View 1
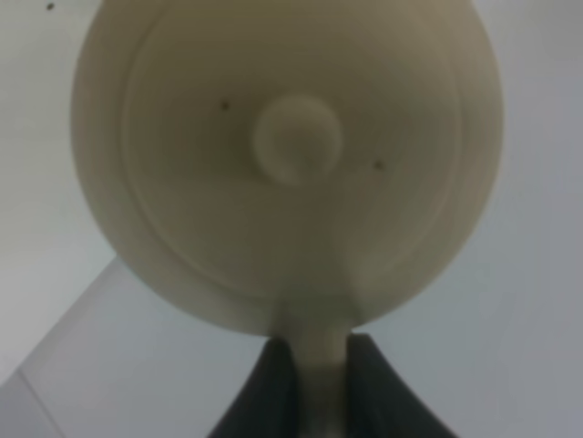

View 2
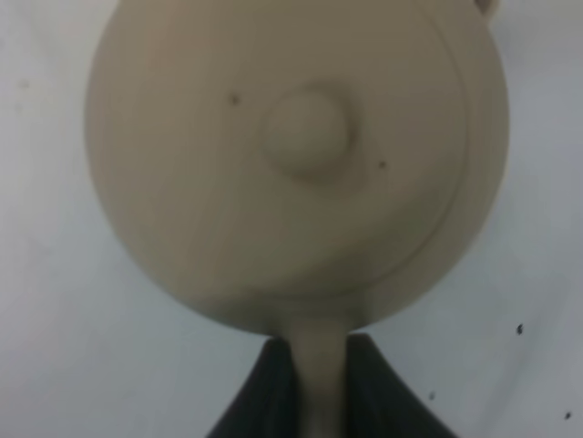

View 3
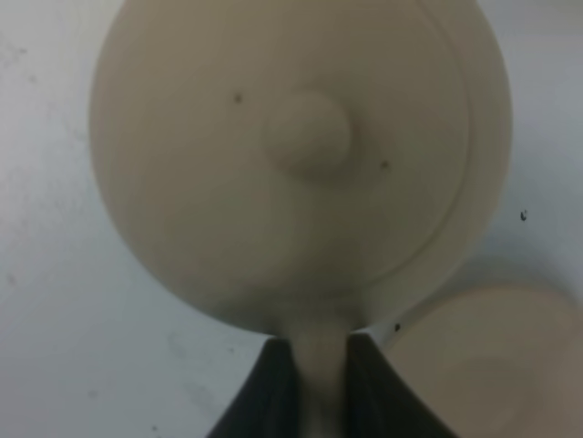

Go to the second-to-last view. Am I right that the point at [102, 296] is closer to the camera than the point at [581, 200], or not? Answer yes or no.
yes
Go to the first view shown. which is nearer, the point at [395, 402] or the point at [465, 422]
the point at [395, 402]
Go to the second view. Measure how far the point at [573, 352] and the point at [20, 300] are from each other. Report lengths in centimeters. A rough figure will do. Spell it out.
twenty-eight centimetres
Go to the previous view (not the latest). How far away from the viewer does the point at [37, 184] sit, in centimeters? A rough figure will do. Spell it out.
twenty-one centimetres
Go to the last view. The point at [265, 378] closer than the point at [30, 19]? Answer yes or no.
yes
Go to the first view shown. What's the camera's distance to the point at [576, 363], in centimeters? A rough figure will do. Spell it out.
thirty-nine centimetres
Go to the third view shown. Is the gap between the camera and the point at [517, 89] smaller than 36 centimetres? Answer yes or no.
yes
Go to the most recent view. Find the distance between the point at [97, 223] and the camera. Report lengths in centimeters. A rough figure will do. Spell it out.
twenty centimetres
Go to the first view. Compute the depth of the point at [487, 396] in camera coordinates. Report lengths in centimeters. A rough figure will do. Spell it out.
forty centimetres
